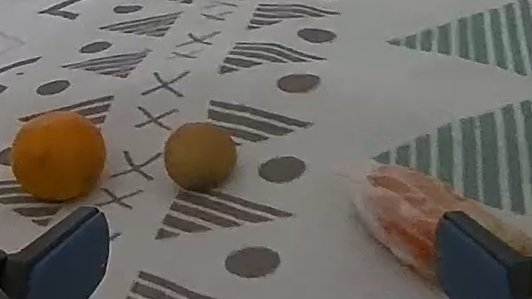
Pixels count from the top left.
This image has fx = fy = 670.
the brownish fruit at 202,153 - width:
27mm
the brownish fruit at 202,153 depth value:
251mm
